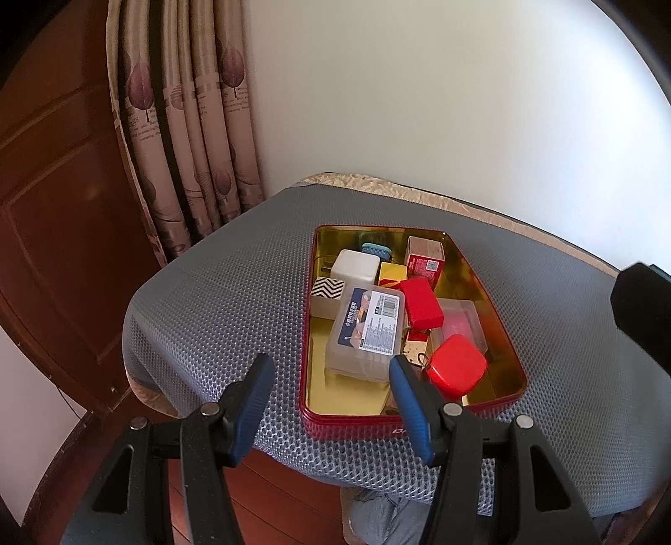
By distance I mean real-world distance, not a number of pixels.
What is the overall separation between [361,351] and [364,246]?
0.168 meters

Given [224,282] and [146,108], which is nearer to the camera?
[224,282]

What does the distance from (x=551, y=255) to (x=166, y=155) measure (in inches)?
37.82

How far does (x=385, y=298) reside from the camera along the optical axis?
0.790 ft

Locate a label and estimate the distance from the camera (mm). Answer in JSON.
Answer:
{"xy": [365, 331], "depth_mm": 208}

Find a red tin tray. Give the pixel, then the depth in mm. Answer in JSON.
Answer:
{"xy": [336, 419], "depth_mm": 144}

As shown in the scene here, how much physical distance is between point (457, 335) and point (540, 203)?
53.1 centimetres

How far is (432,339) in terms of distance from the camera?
227mm

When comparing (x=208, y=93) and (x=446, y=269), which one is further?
(x=208, y=93)

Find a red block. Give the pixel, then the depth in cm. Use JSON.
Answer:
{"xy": [422, 302], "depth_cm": 24.1}

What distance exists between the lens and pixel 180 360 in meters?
0.239

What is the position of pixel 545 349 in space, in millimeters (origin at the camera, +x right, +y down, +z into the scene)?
(260, 75, 229)

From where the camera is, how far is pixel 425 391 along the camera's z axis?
0.084 metres

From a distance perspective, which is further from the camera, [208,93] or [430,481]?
[208,93]

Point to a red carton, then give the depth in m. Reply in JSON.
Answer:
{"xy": [426, 257], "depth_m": 0.282}

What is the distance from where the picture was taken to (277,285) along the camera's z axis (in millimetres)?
312

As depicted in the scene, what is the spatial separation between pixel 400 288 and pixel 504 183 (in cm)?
47.1

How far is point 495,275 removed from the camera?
33.3cm

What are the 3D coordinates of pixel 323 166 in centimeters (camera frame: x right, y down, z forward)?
(-2.5, -35.1, 68.9)

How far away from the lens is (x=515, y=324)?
0.864 feet

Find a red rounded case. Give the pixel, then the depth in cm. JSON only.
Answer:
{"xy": [457, 371], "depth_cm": 18.0}

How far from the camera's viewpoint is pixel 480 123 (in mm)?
422

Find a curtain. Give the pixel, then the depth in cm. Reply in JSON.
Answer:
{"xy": [189, 125], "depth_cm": 53.1}
